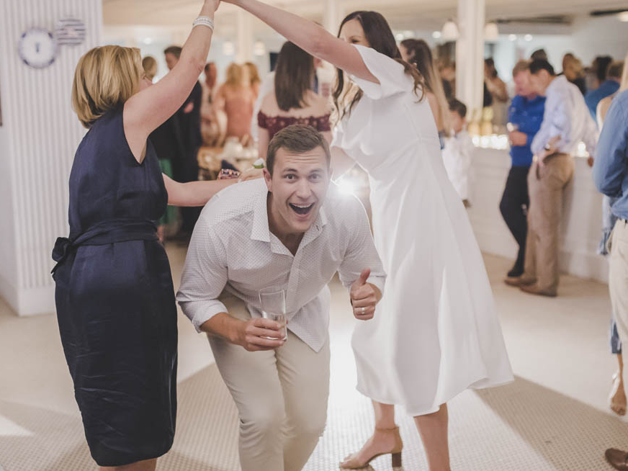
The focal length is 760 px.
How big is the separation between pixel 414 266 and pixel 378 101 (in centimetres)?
53

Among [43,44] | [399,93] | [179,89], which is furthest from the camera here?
[43,44]

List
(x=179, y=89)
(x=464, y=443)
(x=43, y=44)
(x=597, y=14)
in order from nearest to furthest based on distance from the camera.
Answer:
(x=179, y=89) → (x=464, y=443) → (x=43, y=44) → (x=597, y=14)

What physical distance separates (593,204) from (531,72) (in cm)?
111

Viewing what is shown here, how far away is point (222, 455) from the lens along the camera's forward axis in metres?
2.94

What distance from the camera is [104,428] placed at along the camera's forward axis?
2.02m

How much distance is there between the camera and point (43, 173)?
4.85 m

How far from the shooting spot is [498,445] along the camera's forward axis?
301 centimetres

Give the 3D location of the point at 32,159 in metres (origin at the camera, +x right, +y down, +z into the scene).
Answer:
(-1.76, -0.47, 4.80)

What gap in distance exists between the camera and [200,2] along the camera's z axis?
11292 millimetres

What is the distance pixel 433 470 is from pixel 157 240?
114cm

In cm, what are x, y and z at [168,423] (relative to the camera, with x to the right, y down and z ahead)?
(-40, 52, 209)

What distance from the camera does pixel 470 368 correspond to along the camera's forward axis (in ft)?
7.58

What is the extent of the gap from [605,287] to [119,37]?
1704 centimetres

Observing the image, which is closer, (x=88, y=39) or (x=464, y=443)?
(x=464, y=443)

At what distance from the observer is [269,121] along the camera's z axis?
148 inches

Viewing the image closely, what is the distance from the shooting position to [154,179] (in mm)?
2029

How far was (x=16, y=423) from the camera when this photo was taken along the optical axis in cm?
329

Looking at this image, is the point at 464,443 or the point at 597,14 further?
the point at 597,14

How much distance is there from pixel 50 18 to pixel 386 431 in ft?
11.3

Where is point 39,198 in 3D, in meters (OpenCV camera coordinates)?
(-1.74, -0.23, 4.87)

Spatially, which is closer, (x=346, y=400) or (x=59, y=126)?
(x=346, y=400)

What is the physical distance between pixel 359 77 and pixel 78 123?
305cm
